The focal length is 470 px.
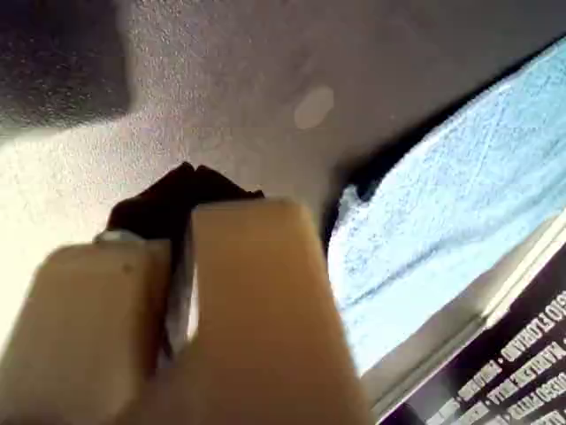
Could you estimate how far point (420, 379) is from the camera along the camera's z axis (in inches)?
28.96
